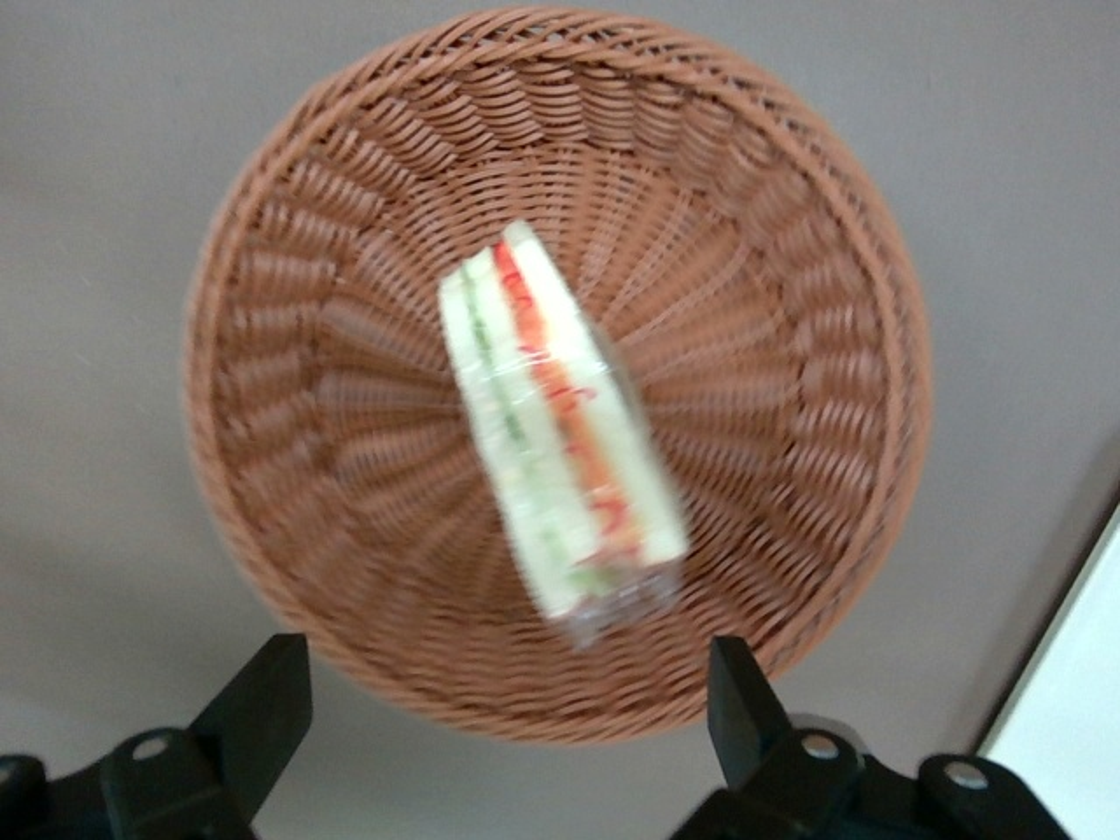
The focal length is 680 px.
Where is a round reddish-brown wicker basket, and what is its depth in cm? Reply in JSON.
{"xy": [725, 240], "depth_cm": 28.5}
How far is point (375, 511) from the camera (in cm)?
32.6
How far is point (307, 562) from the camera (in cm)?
30.2
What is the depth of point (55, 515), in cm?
35.1
